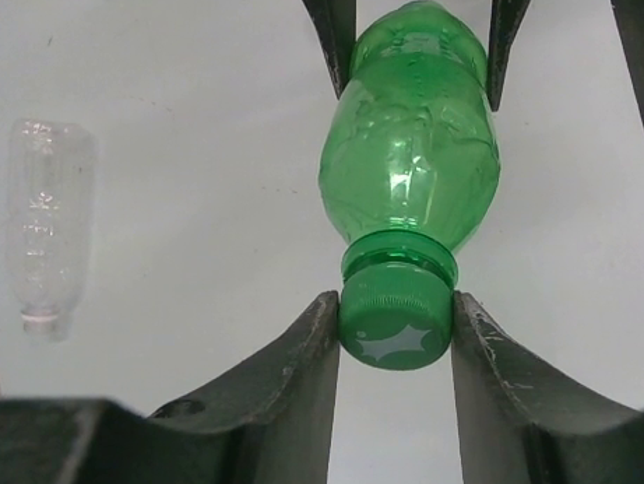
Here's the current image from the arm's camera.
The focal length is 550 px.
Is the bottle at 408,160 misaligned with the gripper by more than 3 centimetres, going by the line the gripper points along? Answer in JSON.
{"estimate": false}

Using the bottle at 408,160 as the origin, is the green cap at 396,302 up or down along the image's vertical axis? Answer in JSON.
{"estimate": "down"}

